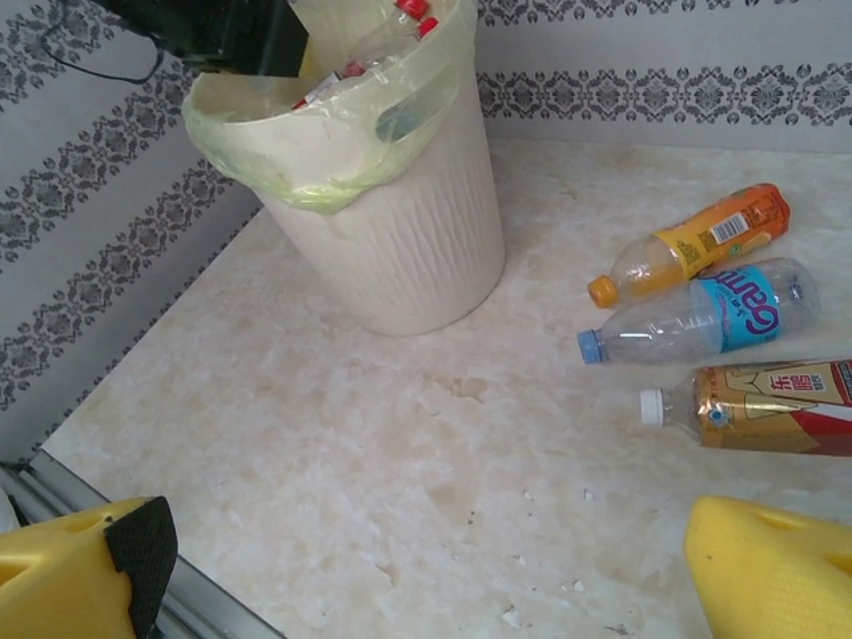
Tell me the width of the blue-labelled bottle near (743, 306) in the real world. Approximately 6.5 centimetres.
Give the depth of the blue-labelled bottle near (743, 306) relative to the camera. 43.4 centimetres from the camera.
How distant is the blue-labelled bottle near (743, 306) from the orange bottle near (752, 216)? That's roughly 12.4 centimetres.
